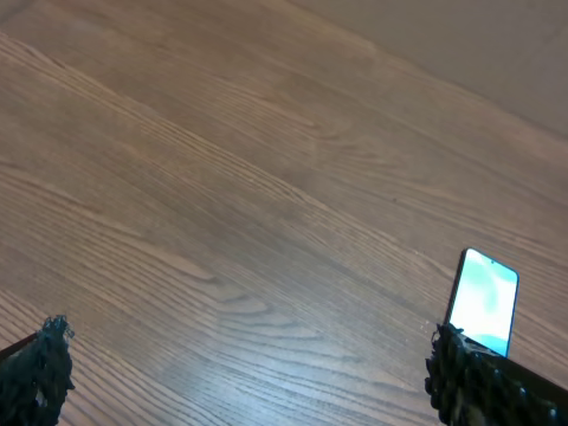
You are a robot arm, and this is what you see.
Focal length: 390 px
### What is the direct line distance between the spot at pixel (281, 237) and the spot at pixel (184, 406)?
1) 39.2 cm
2) 21.3 cm
3) 72.1 cm
2)

### Not the pixel distance, the real one: how far is the spot at pixel (330, 146) from the spot at pixel (389, 385)?
1) 143.7 cm
2) 304.2 cm
3) 32.1 cm
4) 67.9 cm
3)

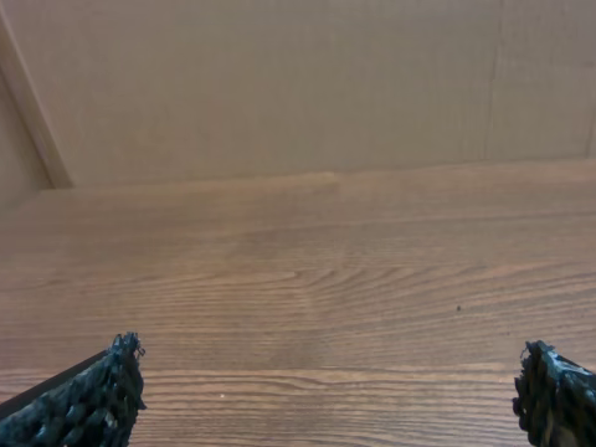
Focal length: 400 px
### What is the direct line distance between the spot at pixel (343, 287) and the spot at pixel (282, 425)?
1) 9.2 cm
2) 14.5 cm
2)

### Not the pixel distance, the real one: how far is the spot at pixel (277, 194) from the spot at pixel (587, 145)?
1) 82.7 cm
2) 273.4 cm
3) 150.4 cm
4) 45.5 cm
4)

